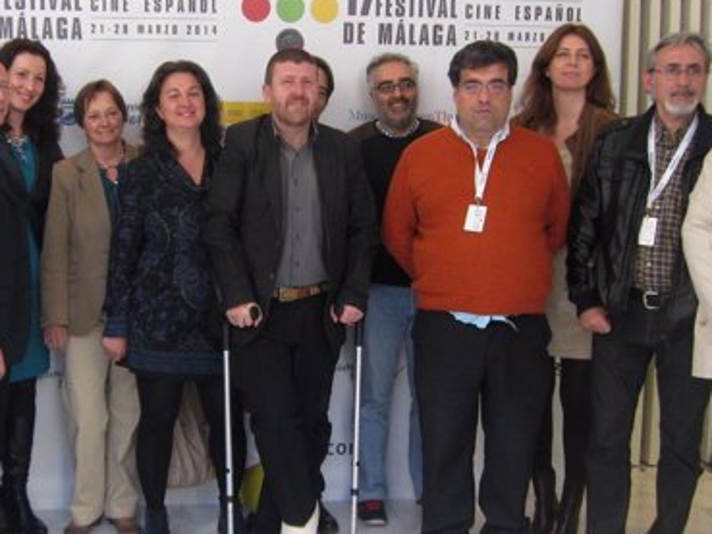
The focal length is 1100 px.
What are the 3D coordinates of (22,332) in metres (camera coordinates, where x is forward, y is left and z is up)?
(3.59, 1.11, -0.22)

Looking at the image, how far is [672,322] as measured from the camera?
3.76 m

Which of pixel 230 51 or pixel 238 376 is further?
pixel 230 51

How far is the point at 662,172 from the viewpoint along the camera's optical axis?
12.5 ft

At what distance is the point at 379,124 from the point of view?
4.53m

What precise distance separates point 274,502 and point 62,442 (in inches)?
43.4

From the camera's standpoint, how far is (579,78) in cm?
413

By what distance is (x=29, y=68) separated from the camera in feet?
13.1

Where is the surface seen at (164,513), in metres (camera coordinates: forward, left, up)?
(4.12, 0.73, -0.94)

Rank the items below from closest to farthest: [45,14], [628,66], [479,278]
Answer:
1. [479,278]
2. [45,14]
3. [628,66]

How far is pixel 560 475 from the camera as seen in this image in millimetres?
5064

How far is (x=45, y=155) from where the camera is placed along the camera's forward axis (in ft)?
13.7

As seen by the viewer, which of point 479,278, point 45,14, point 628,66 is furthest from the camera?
point 628,66

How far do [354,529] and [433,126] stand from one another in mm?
1695

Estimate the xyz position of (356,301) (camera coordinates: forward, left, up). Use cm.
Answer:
(389, 0, -12)

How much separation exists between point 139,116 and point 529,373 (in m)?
1.91

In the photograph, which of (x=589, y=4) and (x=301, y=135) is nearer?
(x=301, y=135)

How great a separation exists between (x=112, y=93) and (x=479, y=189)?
4.75ft

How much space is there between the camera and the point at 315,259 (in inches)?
154

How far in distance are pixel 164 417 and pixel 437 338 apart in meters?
1.04

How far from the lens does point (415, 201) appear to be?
3.93 metres

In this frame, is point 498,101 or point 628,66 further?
point 628,66

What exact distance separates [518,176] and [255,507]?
165 centimetres
